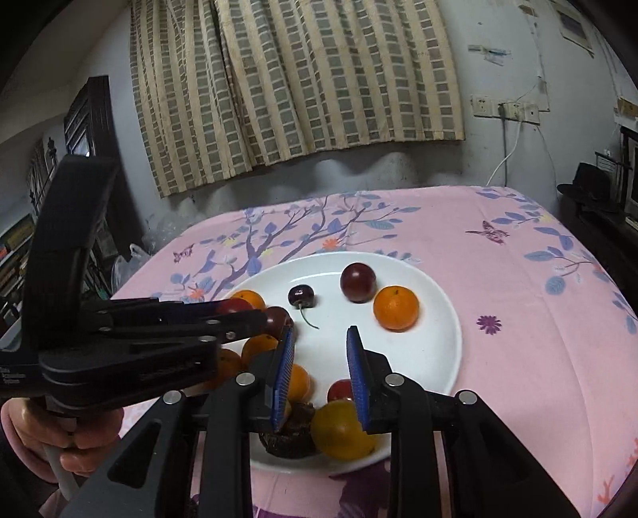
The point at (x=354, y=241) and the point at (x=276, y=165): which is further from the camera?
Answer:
the point at (x=276, y=165)
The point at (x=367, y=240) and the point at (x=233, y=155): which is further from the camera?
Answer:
the point at (x=233, y=155)
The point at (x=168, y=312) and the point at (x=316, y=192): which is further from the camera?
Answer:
the point at (x=316, y=192)
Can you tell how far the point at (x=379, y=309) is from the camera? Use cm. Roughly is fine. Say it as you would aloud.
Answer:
twenty-two centimetres
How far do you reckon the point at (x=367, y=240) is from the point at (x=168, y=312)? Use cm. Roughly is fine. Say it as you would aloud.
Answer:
thirty centimetres
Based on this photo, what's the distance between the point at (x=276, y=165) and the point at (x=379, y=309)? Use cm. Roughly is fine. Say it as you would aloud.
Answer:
ninety-one centimetres
